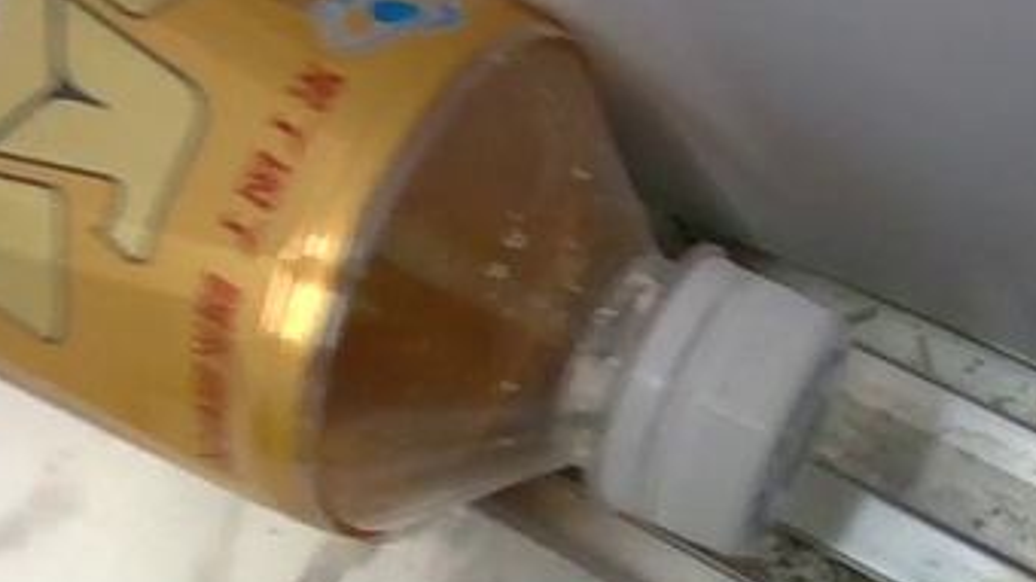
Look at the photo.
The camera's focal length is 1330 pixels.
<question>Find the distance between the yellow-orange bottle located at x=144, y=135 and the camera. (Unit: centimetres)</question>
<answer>Roughly 13.2 centimetres.</answer>
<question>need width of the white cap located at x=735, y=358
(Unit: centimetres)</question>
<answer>The white cap located at x=735, y=358: about 2.0 centimetres.</answer>
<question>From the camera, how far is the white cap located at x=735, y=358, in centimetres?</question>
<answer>The camera is 13.3 centimetres from the white cap located at x=735, y=358.</answer>
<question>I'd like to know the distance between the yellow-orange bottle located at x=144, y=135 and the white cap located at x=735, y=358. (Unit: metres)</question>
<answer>Around 0.064 metres.</answer>
